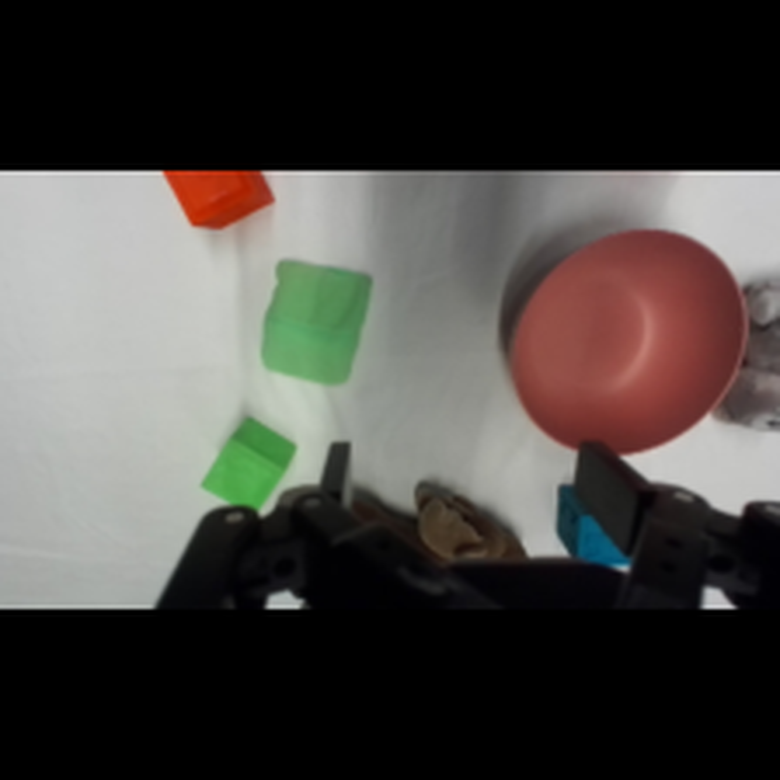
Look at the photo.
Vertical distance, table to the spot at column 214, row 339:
0.0 cm
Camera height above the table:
38.0 cm
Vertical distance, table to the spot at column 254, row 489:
5.0 cm
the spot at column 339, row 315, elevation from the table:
3.4 cm
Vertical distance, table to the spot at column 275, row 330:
4.0 cm
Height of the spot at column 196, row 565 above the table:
30.8 cm
